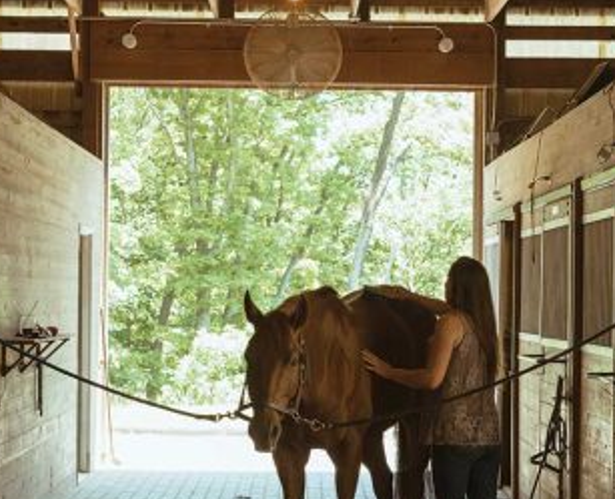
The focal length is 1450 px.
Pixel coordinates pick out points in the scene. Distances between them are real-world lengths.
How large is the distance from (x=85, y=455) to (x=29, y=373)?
129 inches

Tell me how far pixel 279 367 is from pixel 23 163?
130 inches

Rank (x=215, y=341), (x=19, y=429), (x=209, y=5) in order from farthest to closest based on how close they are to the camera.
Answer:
1. (x=215, y=341)
2. (x=209, y=5)
3. (x=19, y=429)

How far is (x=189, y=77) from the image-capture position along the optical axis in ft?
43.6

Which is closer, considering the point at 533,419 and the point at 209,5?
the point at 533,419

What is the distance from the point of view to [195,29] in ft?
43.7

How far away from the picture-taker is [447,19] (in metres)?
13.6

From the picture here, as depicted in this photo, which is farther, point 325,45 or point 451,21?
point 451,21

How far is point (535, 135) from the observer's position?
951 cm

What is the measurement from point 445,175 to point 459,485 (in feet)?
52.2

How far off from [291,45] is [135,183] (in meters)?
11.3

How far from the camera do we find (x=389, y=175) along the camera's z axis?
70.2ft

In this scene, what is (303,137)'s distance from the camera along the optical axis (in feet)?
68.1

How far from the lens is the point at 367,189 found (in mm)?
21340

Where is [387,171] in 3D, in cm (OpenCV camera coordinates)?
(118, -115, 2126)

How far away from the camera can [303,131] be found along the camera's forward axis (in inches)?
819

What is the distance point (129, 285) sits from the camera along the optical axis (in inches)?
799

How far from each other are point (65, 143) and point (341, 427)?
479 cm

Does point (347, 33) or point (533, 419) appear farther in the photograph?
point (347, 33)

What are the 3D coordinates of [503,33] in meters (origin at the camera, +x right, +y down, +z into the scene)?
(1.84, -2.03, 13.58)

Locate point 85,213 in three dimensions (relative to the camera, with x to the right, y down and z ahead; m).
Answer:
(-1.78, -0.29, 11.61)

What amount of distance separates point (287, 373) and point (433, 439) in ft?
2.24

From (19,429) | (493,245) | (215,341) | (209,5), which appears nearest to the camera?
(19,429)
